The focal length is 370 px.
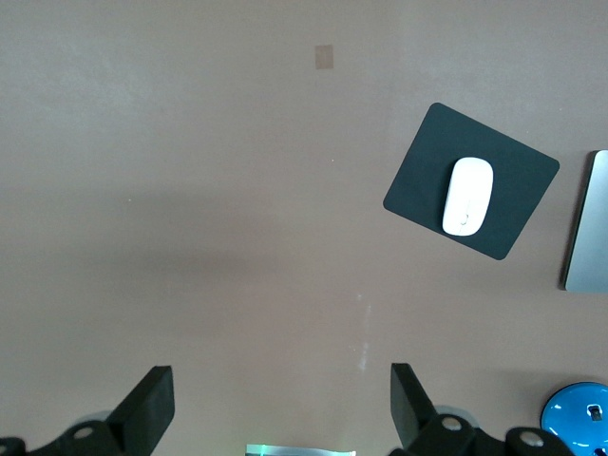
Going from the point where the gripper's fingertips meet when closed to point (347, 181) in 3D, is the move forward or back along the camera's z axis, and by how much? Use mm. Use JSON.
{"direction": "forward", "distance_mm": 368}

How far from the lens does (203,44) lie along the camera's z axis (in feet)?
1.61

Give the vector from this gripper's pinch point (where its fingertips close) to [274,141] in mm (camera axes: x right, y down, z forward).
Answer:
(-36, -191, 356)

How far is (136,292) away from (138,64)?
33.8 centimetres

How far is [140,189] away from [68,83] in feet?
0.56

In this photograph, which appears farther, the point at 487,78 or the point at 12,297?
the point at 12,297

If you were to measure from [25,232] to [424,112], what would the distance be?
0.62 m

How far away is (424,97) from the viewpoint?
1.645 feet

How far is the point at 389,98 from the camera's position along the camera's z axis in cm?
50.3

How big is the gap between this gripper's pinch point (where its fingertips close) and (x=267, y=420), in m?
0.54

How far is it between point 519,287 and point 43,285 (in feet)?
2.46

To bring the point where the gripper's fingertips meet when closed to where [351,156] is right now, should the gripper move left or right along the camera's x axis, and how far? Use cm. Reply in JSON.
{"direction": "right", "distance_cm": 7.4}

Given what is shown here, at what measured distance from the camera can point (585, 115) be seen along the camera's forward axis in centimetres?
50.2

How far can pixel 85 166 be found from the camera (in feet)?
1.76

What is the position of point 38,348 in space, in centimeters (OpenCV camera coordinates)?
(-45.0, 19.5, 61.2)

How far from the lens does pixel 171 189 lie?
21.30 inches

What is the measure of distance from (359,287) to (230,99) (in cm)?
33.4

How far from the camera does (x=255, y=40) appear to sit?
48.9 centimetres

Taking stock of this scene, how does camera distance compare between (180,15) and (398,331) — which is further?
(398,331)

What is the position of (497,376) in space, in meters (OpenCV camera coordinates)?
(0.315, 0.239, 0.604)

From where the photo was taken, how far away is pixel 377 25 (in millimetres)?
481

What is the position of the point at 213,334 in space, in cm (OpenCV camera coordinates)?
(-15.2, 16.7, 59.7)

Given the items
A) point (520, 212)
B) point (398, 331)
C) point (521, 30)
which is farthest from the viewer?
point (398, 331)

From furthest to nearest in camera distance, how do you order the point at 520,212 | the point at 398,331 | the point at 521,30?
the point at 398,331
the point at 520,212
the point at 521,30

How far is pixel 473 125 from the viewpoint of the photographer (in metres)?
0.51

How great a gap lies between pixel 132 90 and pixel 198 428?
56.2cm
